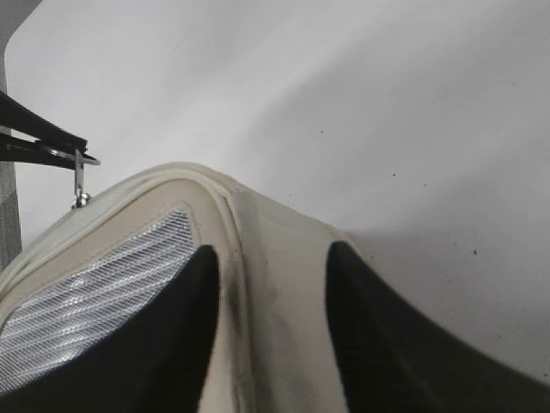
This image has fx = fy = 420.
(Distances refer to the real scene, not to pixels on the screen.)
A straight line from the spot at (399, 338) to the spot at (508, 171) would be 157 mm long.
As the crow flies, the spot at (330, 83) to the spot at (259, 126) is 58 mm.
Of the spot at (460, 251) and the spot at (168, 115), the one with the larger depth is the spot at (168, 115).
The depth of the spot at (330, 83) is 269 mm.
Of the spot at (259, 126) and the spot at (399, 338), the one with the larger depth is the spot at (259, 126).
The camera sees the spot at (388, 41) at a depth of 254 mm.
